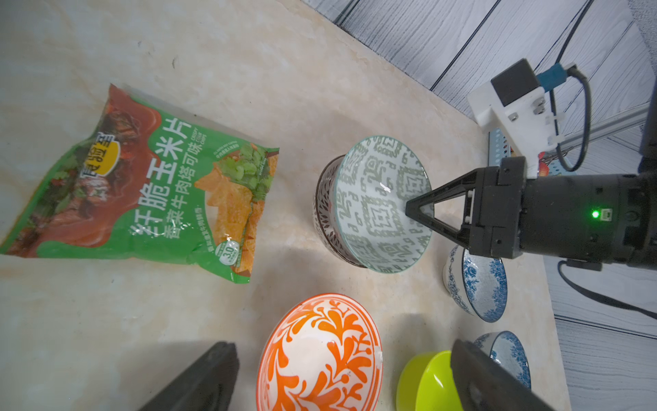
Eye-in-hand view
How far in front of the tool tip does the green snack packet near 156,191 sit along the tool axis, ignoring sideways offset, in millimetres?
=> 91
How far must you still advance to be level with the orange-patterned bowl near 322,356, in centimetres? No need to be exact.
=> 8
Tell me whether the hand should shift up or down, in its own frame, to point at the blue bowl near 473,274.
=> down
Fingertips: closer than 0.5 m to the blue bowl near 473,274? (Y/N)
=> Y
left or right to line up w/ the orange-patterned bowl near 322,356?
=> left
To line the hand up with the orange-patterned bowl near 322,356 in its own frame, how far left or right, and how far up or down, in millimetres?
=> 12 left / 132 down
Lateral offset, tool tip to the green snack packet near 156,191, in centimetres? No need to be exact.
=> 13 left
